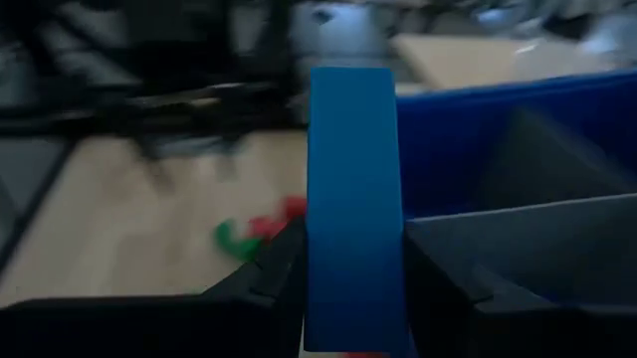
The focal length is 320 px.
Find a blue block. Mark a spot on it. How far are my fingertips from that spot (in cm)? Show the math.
Where the fingertips would meet: pixel (352, 235), depth ~ 10.9 cm
Blue block: pixel (354, 318), depth ~ 8.8 cm
Forward = object depth - fingertip depth = 8.8 - 10.9 = -2.1 cm
Right of the fingertips ~ -0.1 cm
Down from the fingertips ~ 2.0 cm
Distance = sqrt(forward**2 + right**2 + down**2) = sqrt((-2.1)**2 + (-0.1)**2 + 2.0**2) = 2.9 cm
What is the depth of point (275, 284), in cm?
6.4
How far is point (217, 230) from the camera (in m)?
0.455
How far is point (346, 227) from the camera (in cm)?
9.3
